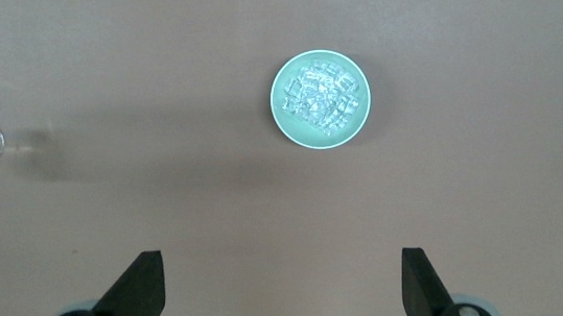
The bowl at (280, 114) left or right of gripper?
left
Quick one: is the ice right or left of the gripper in the frame?
right
The gripper should line up with the ice. Does that mean moving down or up in the image?
up
